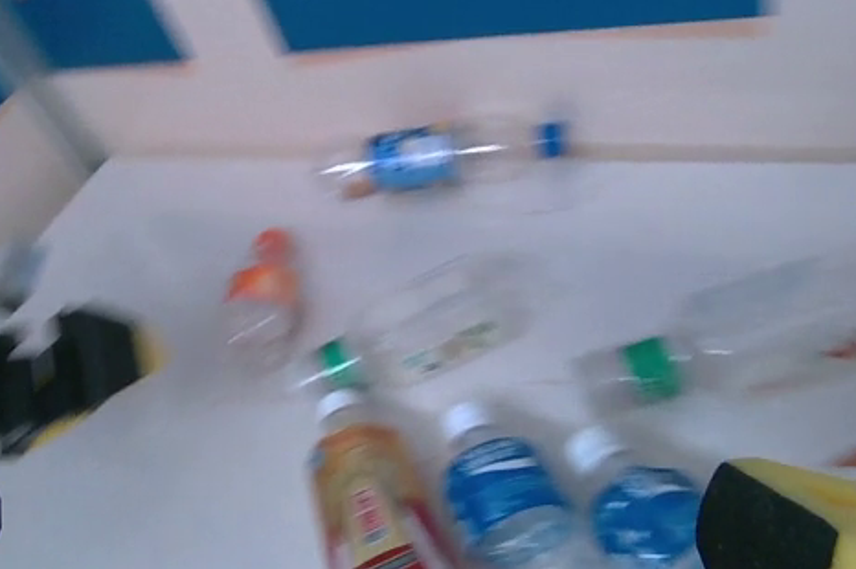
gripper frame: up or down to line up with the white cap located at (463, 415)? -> down
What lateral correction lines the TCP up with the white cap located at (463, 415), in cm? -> 7.6 centimeters to the right
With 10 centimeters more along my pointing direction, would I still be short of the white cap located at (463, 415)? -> yes
